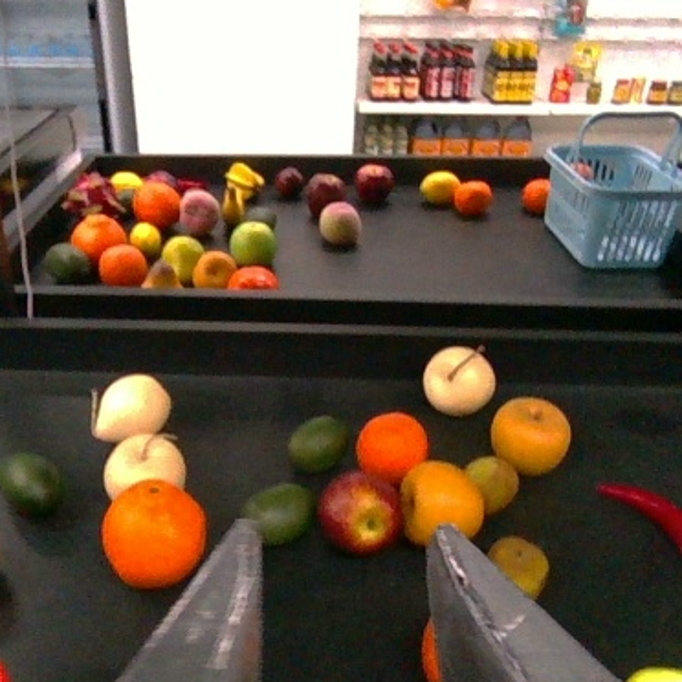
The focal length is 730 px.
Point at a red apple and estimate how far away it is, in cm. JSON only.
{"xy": [362, 512], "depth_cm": 69.8}
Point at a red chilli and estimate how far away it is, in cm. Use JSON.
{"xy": [675, 527], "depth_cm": 72.8}
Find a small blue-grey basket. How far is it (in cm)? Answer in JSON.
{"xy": [622, 202], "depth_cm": 126.9}
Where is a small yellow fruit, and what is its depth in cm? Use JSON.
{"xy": [440, 186], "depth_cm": 159.1}
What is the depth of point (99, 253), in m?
1.303
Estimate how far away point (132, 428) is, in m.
0.846
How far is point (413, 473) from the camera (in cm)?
73.8
